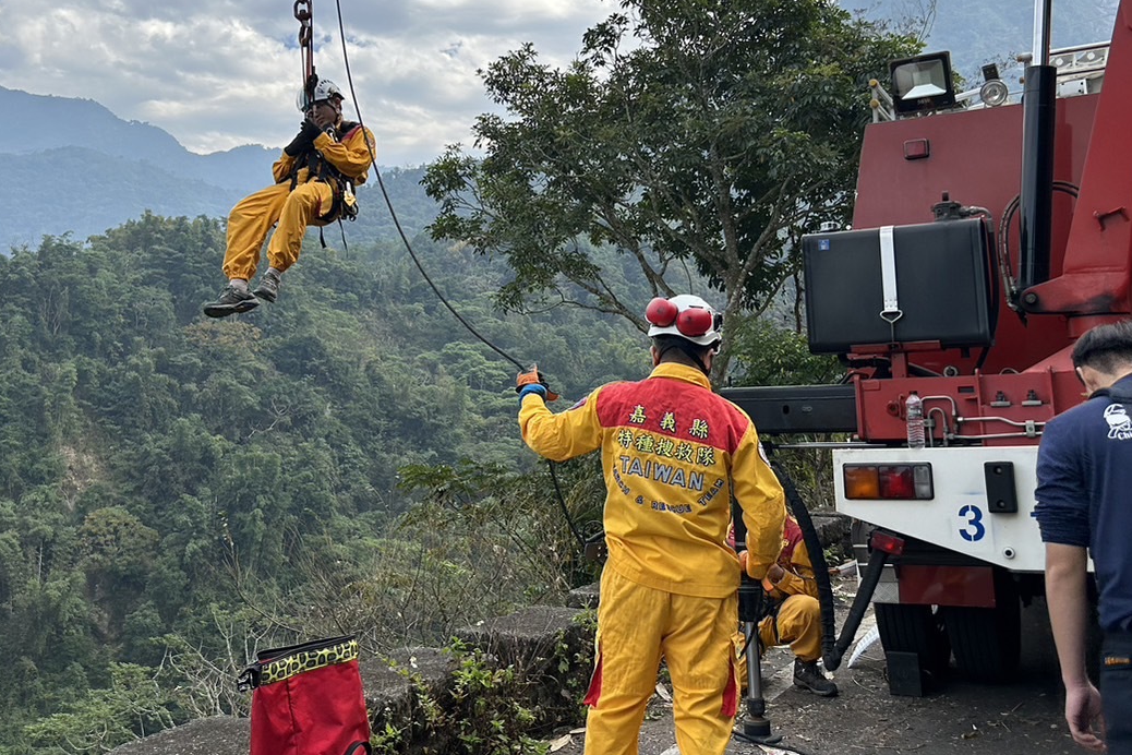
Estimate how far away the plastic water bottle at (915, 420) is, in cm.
435.5
